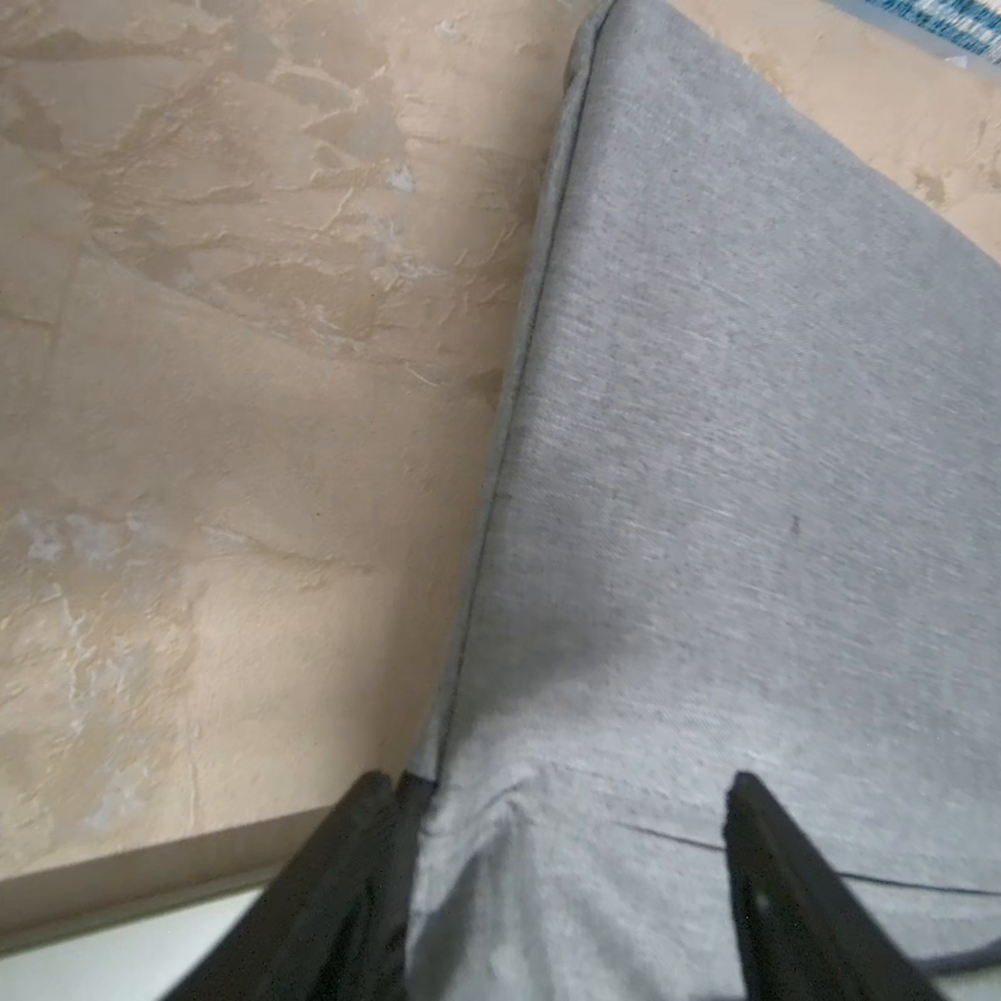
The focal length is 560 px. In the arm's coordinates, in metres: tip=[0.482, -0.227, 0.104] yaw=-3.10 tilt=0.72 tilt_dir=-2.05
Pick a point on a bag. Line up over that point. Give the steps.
Bag: pixel (830, 434)
Spot straight below the gripper: (462, 704)
Offset right in the picture ≈ 0.094 m
Offset up in the picture ≈ 0.074 m
Picture right, in the arm's axes = (cos(yaw), sin(yaw)) = (cos(-3.10), sin(-3.10)) = (-0.999, -0.042)
Picture up, in the arm's axes = (-sin(yaw), cos(yaw)) = (0.042, -0.999)
Move = offset right * picture right + offset up * picture up = 0.094 * (-0.999, -0.042) + 0.074 * (0.042, -0.999) = (-0.091, -0.078) m
Target = tip + move = (0.482, -0.227) + (-0.091, -0.078) = (0.391, -0.305) m
Distance to move = sqrt((-0.091)^2 + (-0.078)^2) = 0.120 m
Lined up before the move (within 0.02 m)? 0.120 >= 0.02, so no
